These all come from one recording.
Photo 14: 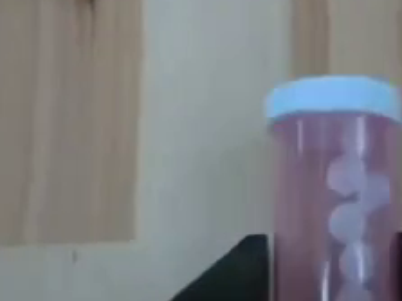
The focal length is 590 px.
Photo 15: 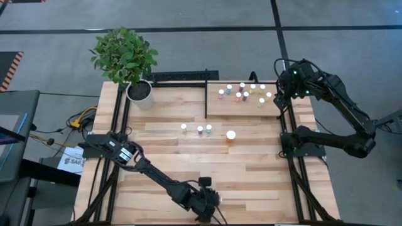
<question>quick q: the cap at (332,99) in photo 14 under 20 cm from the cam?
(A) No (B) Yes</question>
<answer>B</answer>
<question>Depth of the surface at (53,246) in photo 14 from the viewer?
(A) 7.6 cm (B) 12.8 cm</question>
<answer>B</answer>
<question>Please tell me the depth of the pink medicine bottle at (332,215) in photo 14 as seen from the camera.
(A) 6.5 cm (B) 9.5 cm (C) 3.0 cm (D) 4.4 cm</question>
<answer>B</answer>
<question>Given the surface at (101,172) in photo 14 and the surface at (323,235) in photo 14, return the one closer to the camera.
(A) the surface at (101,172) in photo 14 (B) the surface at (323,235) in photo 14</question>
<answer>B</answer>
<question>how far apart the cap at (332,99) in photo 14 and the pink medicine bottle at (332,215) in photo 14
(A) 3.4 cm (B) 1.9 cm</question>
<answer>B</answer>
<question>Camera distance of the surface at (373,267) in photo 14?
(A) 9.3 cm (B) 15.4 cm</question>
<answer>A</answer>
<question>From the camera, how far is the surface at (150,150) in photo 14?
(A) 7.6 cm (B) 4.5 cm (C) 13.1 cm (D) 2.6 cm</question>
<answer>C</answer>
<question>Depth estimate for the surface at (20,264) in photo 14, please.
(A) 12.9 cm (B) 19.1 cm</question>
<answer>A</answer>
